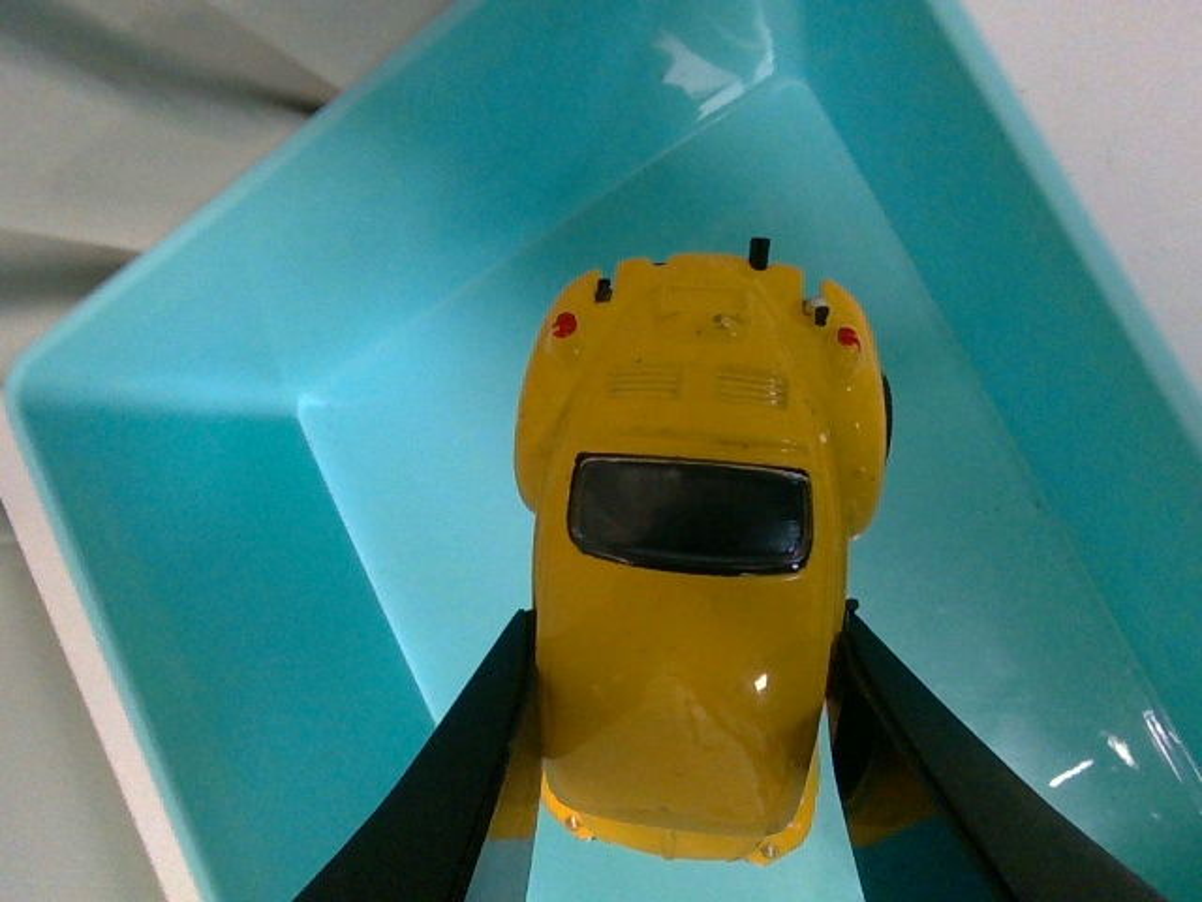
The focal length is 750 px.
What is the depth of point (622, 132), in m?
0.234
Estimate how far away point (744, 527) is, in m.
0.080
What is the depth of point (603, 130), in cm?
22.9
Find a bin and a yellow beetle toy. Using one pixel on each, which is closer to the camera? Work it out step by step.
Bin: pixel (171, 545), depth ≈ 21.5 cm
Yellow beetle toy: pixel (695, 564), depth ≈ 8.1 cm
Comparison: 8.1 < 21.5
Closer to the camera: yellow beetle toy
